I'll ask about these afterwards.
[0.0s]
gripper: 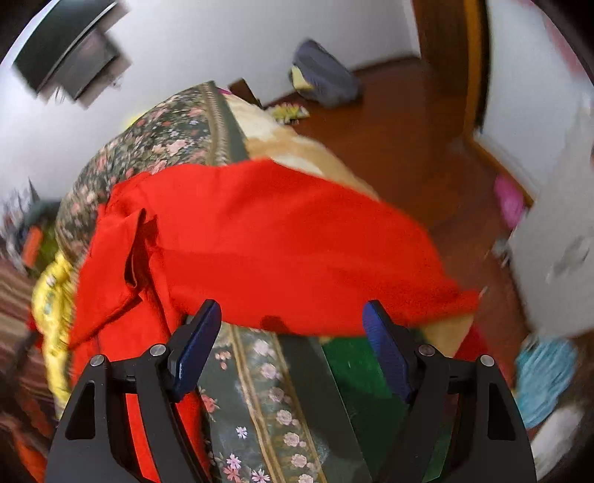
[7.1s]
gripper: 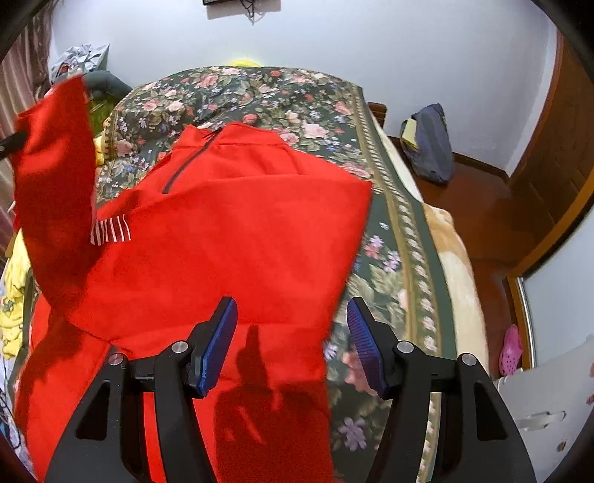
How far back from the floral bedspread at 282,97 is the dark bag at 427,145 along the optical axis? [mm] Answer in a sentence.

I'd say 616 millimeters.

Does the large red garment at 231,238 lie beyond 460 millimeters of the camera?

no

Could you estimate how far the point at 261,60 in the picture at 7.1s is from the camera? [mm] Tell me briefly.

995 millimeters.

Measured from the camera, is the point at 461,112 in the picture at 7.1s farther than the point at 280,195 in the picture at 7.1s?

yes

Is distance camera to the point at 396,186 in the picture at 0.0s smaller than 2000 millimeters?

yes

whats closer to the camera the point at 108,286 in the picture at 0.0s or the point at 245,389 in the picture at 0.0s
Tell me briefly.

Should be the point at 245,389 in the picture at 0.0s.

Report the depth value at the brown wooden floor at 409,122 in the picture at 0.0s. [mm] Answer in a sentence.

Its depth is about 953 millimeters.

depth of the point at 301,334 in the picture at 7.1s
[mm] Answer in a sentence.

I'd estimate 146 millimeters.

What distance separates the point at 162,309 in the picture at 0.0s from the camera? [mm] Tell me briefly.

Estimated at 196 millimeters.

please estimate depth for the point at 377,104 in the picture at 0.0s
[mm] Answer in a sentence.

I'd say 1092 millimeters.

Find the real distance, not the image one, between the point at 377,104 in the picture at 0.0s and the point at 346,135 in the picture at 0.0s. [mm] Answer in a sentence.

I'd say 345 millimeters.

